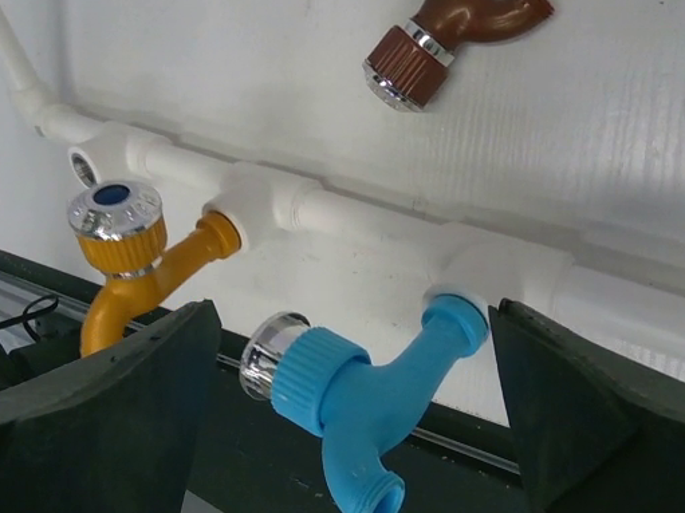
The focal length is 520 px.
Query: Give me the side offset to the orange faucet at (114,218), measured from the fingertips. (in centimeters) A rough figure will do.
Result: 10 centimeters left
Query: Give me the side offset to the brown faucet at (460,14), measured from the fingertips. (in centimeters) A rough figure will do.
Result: 5 centimeters right
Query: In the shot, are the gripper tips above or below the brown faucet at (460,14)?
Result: below
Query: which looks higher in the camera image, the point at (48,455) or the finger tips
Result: the finger tips
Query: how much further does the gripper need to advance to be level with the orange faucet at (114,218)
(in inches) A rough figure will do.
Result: 3 inches
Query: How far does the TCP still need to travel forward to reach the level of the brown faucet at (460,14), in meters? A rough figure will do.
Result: 0.16 meters
